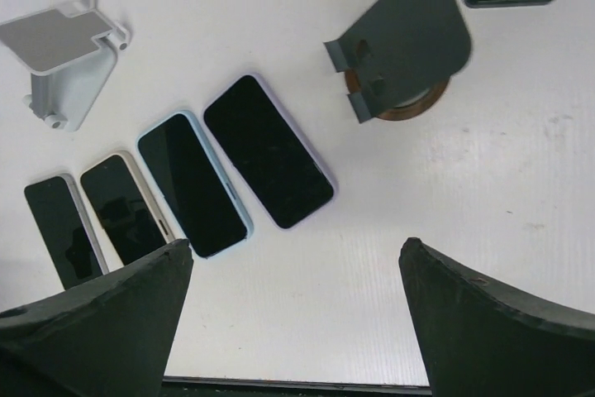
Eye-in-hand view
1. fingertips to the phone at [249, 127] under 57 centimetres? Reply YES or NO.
YES
